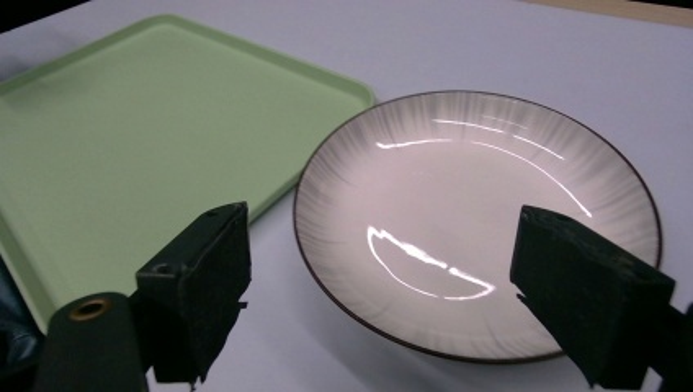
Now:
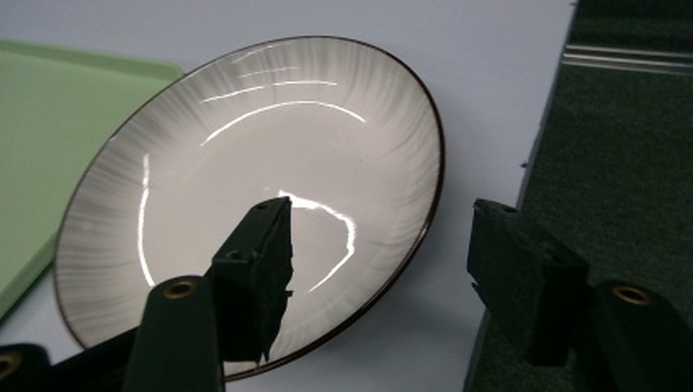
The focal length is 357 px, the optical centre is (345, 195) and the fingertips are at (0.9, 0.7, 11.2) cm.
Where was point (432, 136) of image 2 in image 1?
[643, 212]
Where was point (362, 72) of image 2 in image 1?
[557, 138]
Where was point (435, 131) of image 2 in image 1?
[649, 209]
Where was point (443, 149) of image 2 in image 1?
[660, 227]
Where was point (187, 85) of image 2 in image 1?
[393, 108]
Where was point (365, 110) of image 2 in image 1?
[555, 169]
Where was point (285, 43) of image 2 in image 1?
[487, 97]
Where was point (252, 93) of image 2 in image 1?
[442, 126]
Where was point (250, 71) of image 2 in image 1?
[447, 109]
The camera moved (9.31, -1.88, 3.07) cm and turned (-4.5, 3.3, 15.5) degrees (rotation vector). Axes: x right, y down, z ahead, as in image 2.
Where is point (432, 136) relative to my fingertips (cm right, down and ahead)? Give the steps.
In image 1: (643, 212)
Lens distortion: small
With the camera's turn undone = (643, 212) rotated by (4.5, -3.3, -15.5) degrees = (602, 110)
Parallax in x = 602 - 432 = 170 px
Pixels from centre = 602 - 345 = 257 px
Depth = (focal length * move right - pixels from centre * move ahead) / parallax = (357 * 9.31 - 257 * 3.07) / 170 = (3323.67 - 788.99) / 170 = 2534.68 / 170 = 14.9 cm
Right of the camera = (x - centre x) * depth / focal length = (432 - 345) * 14.9 / 357 = 3.6 cm
Down from the camera = (y - centre y) * depth / focal length = (136 - 195) * 14.9 / 357 = -2.5 cm
Offset = (right, down, depth) - fingertips = (3.6, -2.5, 14.9) - (0.9, 0.7, 11.2) = (2.7, -3.2, 3.7) cm
Between the fingers? no
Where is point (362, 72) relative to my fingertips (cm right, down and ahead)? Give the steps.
In image 1: (557, 138)
Lens distortion: small
With the camera's turn undone = (557, 138) rotated by (4.5, -3.3, -15.5) degrees = (508, 60)
Parallax in x = 508 - 362 = 146 px
Pixels from centre = 508 - 345 = 163 px
Depth = (focal length * move right - pixels from centre * move ahead) / parallax = (357 * 9.31 - 163 * 3.07) / 146 = (3323.67 - 500.41) / 146 = 2823.26 / 146 = 19.3 cm
Right of the camera = (x - centre x) * depth / focal length = (362 - 345) * 19.3 / 357 = 0.9 cm
Down from the camera = (y - centre y) * depth / focal length = (72 - 195) * 19.3 / 357 = -6.6 cm
Offset = (right, down, depth) - fingertips = (0.9, -6.6, 19.3) - (0.9, 0.7, 11.2) = (0.0, -7.3, 8.1) cm
Between the fingers? no
